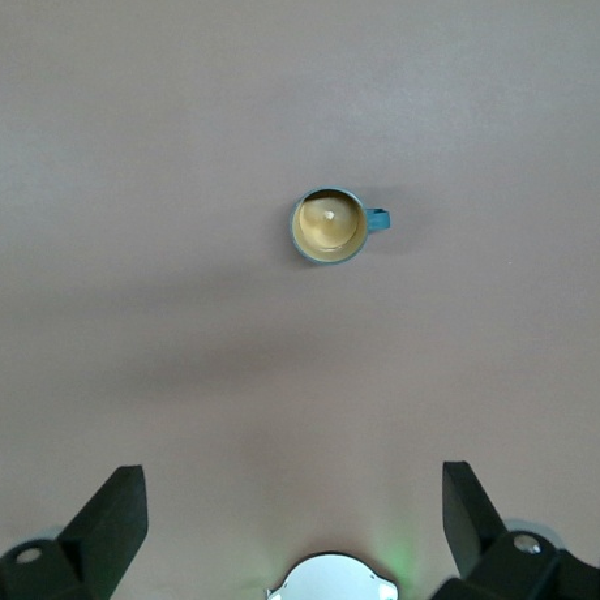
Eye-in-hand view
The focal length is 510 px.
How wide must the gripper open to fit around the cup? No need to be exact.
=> 92 millimetres
